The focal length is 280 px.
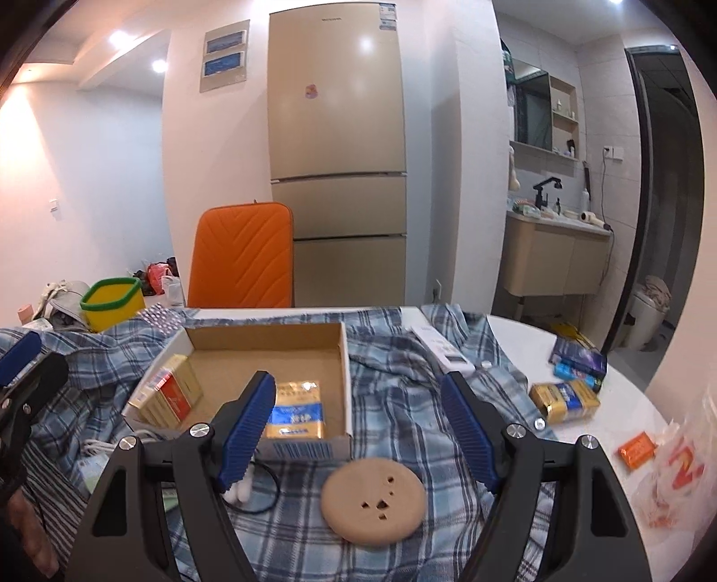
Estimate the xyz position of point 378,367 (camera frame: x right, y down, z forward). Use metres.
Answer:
(0.024, 0.080, 0.329)

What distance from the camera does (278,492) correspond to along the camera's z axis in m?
0.18

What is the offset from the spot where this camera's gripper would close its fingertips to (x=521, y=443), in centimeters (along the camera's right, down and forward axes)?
(4.6, 0.5, -6.7)

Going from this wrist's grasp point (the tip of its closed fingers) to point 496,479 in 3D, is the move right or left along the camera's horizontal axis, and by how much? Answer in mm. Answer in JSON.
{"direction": "right", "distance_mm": 36}

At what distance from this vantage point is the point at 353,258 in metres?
1.08

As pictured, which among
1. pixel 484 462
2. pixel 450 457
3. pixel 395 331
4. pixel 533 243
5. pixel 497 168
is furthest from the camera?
pixel 533 243

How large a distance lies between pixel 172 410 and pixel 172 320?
248 mm

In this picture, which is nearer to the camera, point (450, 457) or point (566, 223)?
point (450, 457)

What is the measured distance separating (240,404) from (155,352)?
1.197ft

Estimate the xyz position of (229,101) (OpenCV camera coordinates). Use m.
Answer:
(-0.746, -1.161, 1.148)

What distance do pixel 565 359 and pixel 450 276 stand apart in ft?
3.25

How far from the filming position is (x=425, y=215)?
150.7 centimetres

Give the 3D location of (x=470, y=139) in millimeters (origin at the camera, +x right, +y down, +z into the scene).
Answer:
(465, -675, 927)

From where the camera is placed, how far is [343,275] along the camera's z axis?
110.7cm

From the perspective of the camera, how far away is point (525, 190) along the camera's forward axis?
54.37 inches

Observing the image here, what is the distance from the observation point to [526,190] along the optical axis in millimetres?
1379

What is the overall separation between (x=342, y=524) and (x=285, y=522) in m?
0.05

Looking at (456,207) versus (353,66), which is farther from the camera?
(456,207)

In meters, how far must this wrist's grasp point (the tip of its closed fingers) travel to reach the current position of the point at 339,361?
0.22

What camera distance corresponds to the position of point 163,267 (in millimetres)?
2233

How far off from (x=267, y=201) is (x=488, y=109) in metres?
1.24

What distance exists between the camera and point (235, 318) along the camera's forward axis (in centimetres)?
45.1

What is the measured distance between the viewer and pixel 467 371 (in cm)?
27.6

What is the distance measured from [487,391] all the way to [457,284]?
1043mm

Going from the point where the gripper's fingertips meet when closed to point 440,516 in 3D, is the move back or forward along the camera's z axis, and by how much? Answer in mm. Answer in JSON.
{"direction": "forward", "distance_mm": 28}

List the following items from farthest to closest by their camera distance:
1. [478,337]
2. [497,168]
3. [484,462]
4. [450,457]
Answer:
[497,168] → [478,337] → [450,457] → [484,462]

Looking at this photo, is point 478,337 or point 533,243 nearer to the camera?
point 478,337
